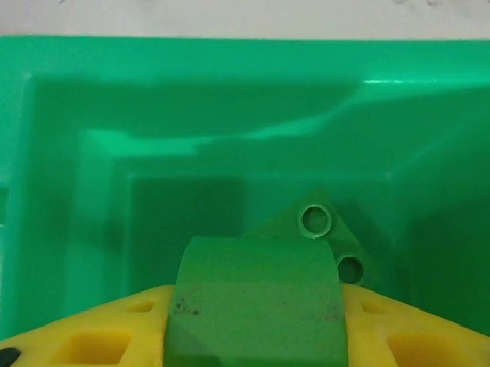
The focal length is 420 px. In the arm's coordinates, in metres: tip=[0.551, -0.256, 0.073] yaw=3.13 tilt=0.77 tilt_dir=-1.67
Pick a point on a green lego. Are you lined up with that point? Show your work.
Green lego: pixel (259, 319)
Going straight down, the gripper lands at: (256, 308)
Error right in the image ≈ -0.001 m
Error up in the image ≈ -0.001 m
Image right, in the arm's axes = (cos(yaw), sin(yaw)) = (cos(3.13), sin(3.13)) = (-1.000, 0.012)
Image up, in the arm's axes = (-sin(yaw), cos(yaw)) = (-0.012, -1.000)
Move = error right × image right + error up × image up = -0.001 × (-1.000, 0.012) + (-0.001) × (-0.012, -1.000) = (0.001, 0.001) m
New position = tip + move = (0.551, -0.256) + (0.001, 0.001) = (0.552, -0.255) m
Distance to move = √(0.001² + 0.001²) = 0.001 m
Lined up (within 0.02 m)? 0.001 < 0.02, so yes
